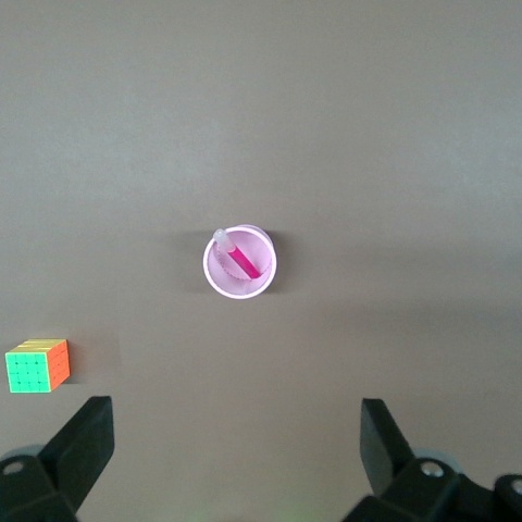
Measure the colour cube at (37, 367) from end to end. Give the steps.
Actual size ≈ 7.8 cm
Endpoints: (37, 339), (37, 392)
Size in pixels = 392 - 339 = 53 px
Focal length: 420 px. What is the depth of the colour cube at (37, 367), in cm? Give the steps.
Distance = focal length * actual size / size in pixels = 420 * 7.8 / 53 = 61.8 cm
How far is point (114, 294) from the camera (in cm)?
63.4
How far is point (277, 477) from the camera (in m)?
0.67
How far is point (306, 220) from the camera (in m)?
0.61
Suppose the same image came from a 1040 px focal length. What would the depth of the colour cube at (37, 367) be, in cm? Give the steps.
Distance = focal length * actual size / size in pixels = 1040 * 7.8 / 53 = 153.1 cm
